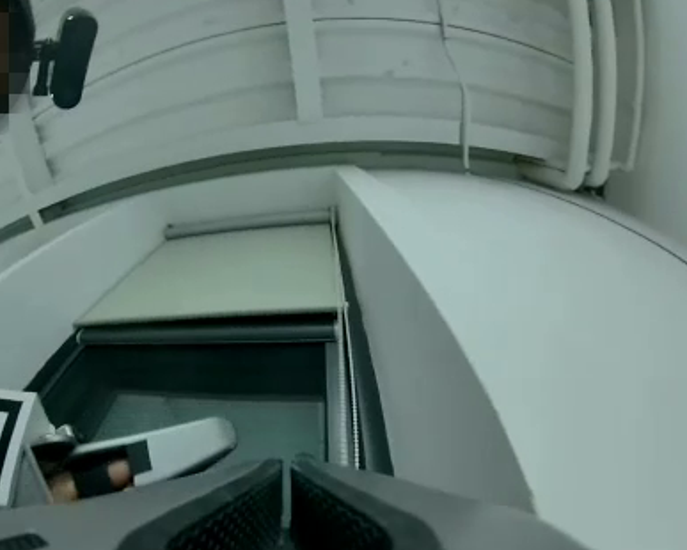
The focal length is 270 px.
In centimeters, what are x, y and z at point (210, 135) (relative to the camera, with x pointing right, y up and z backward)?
(-55.4, 64.1, -105.9)

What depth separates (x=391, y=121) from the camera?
1.150 meters

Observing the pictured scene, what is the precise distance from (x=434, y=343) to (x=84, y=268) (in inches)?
36.36

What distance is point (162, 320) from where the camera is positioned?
549 mm

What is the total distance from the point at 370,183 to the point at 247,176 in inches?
23.84

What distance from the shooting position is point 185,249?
3.076 ft

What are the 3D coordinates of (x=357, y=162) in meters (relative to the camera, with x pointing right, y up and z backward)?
(0.082, 0.567, -1.360)

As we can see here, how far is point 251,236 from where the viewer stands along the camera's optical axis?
3.354 ft

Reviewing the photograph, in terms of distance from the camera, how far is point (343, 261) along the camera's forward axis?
2.743ft

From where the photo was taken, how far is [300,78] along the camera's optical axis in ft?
3.369

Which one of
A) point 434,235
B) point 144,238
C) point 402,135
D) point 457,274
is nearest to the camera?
point 457,274

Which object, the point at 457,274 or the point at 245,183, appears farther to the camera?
the point at 245,183

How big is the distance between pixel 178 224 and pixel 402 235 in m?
1.113

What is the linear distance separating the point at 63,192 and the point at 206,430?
1.771 meters

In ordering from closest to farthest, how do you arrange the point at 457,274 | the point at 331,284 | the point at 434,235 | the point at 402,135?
the point at 457,274 < the point at 434,235 < the point at 331,284 < the point at 402,135

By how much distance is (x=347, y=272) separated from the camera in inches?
30.35

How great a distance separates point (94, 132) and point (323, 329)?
1.678 m

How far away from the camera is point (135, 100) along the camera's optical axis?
3.420 feet

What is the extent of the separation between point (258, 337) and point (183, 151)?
104.1 cm

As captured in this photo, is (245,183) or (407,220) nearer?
(407,220)

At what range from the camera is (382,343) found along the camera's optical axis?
1.315ft

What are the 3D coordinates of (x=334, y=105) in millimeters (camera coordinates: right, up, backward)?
(-16, 827, -1254)
